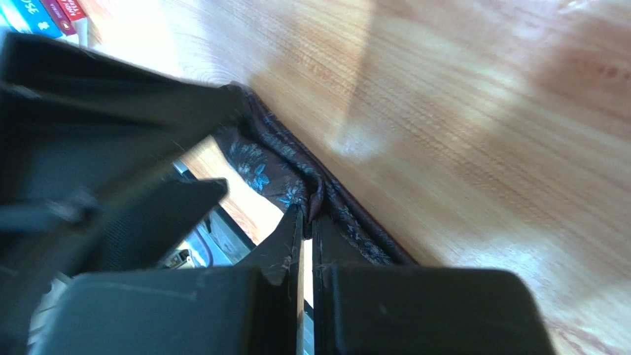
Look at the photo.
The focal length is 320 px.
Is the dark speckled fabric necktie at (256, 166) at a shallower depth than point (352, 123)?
No.
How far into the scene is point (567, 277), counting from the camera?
Around 8 centimetres.
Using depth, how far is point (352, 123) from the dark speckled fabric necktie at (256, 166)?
Around 5 centimetres.
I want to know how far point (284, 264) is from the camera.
Around 8 centimetres.
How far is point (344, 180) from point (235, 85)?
Around 8 centimetres.
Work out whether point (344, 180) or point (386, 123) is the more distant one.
Point (344, 180).
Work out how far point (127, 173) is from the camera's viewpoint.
Around 10 centimetres.
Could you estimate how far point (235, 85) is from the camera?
Around 16 centimetres.
